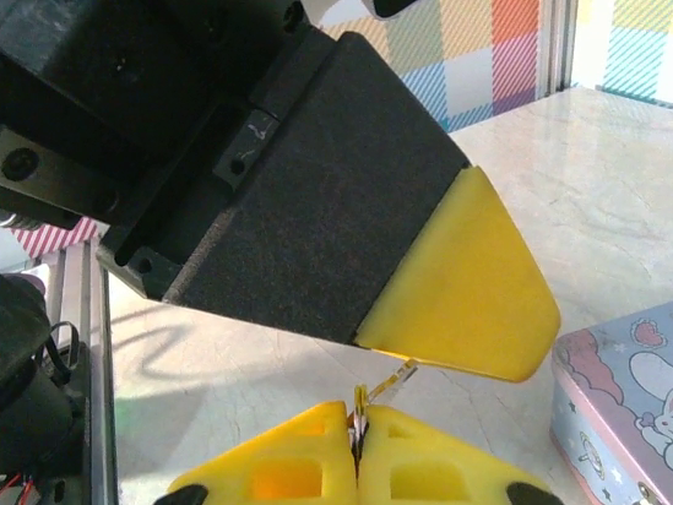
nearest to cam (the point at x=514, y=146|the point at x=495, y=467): The point at x=495, y=467
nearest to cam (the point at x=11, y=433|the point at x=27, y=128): The point at x=27, y=128
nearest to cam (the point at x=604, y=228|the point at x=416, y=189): The point at x=416, y=189
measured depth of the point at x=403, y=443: 7.5 centimeters
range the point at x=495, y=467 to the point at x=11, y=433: 34.4 centimeters
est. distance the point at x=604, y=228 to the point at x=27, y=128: 46.4 centimeters
